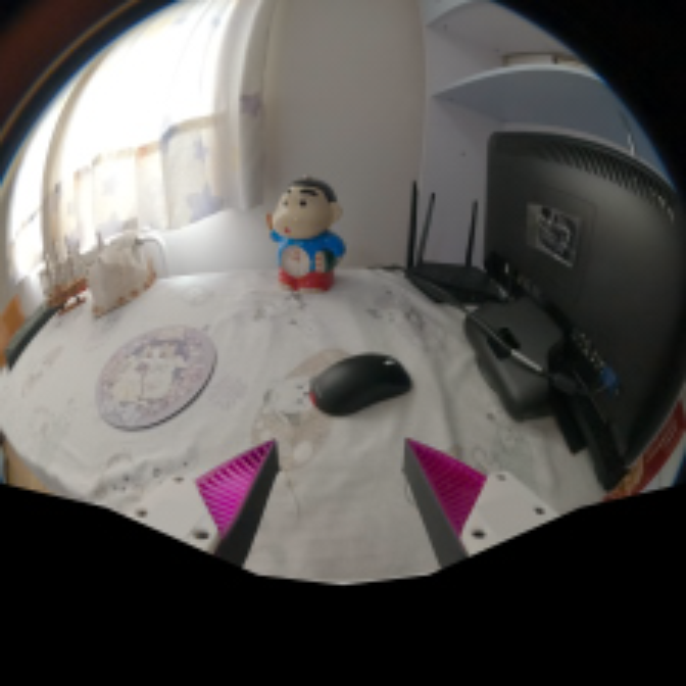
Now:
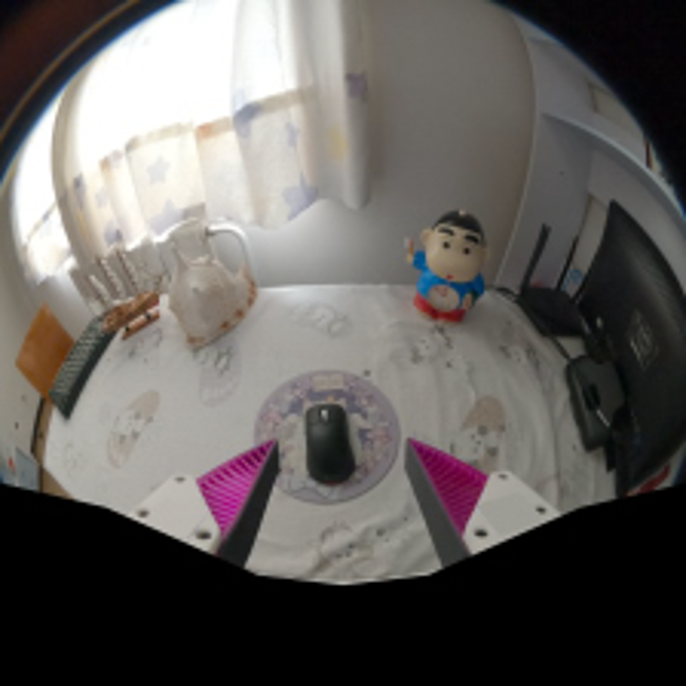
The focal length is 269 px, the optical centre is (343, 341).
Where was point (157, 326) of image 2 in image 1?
[82, 306]
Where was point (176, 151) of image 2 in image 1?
[125, 169]
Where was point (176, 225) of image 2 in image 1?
[116, 234]
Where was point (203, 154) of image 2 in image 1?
[139, 171]
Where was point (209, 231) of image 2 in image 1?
[138, 239]
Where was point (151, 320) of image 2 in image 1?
[79, 302]
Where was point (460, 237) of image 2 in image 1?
[296, 192]
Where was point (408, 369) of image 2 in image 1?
[247, 324]
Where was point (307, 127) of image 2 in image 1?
[215, 145]
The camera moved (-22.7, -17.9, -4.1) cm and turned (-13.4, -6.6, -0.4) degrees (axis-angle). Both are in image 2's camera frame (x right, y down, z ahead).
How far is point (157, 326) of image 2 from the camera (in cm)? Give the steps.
In image 1: (82, 306)
Lens distortion: too large to triangulate
Estimated depth ~ 54.1 cm
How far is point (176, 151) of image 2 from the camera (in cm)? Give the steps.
In image 1: (125, 169)
Lens distortion: too large to triangulate
Estimated depth ~ 47.4 cm
